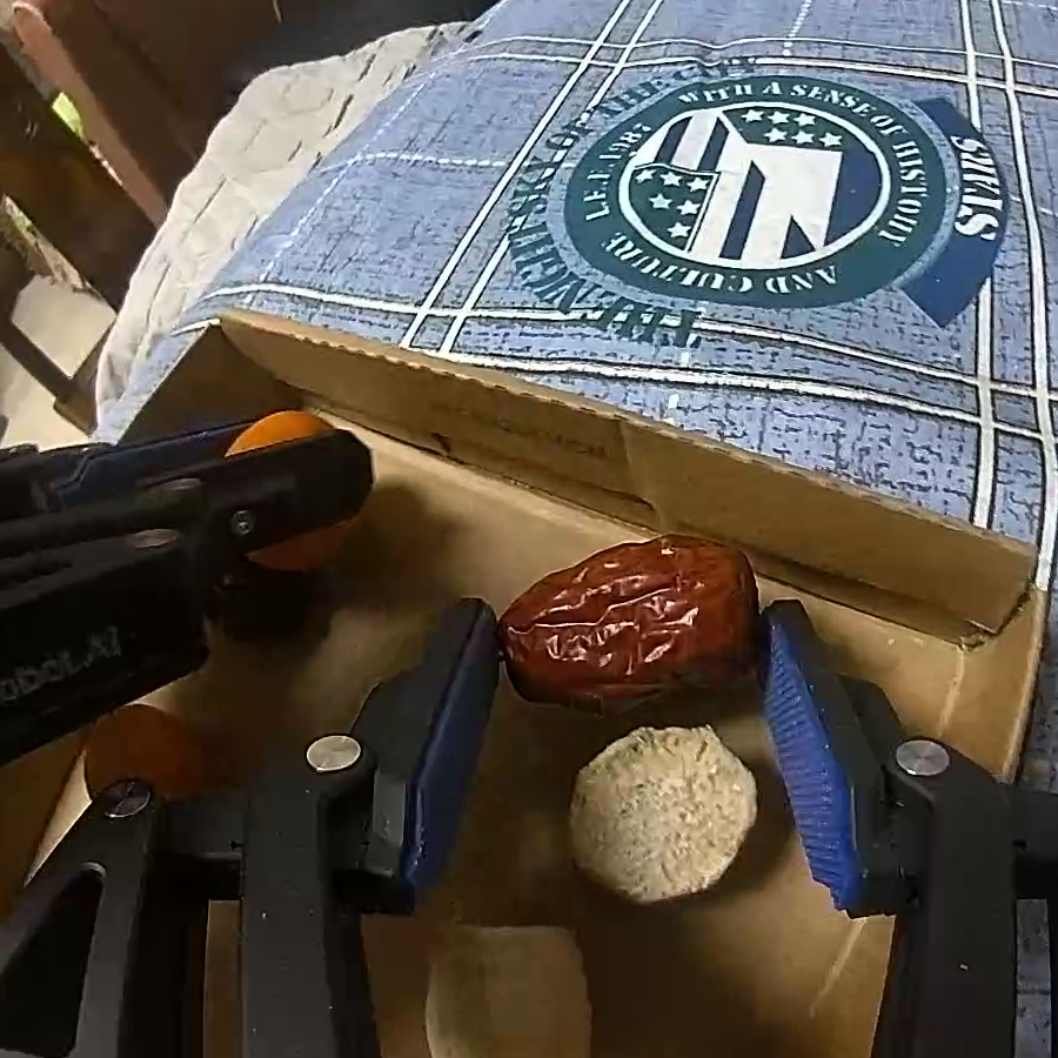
**Question:** Figure out the length of the wrinkled red date near (x=634, y=624). (Unit: mm)
**Answer:** Approx. 41 millimeters

